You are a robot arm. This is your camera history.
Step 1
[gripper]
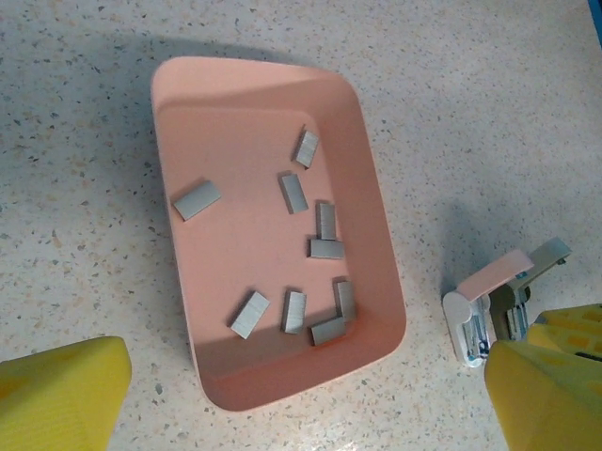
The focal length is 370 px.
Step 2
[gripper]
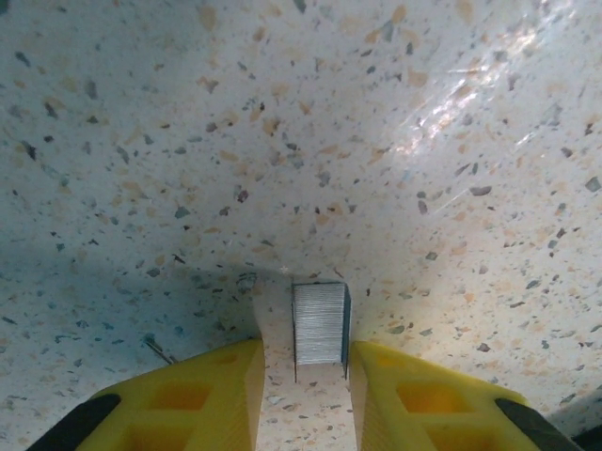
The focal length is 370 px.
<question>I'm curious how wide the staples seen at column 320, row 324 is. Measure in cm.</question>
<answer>1.3 cm</answer>
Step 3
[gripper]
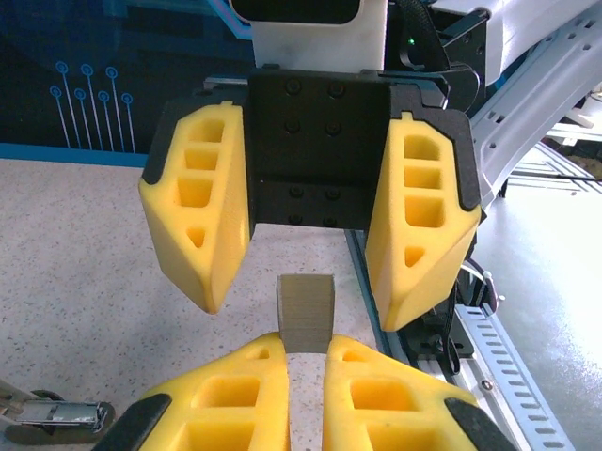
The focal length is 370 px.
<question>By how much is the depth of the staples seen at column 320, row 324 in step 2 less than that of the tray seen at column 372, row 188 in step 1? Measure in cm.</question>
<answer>14.8 cm</answer>
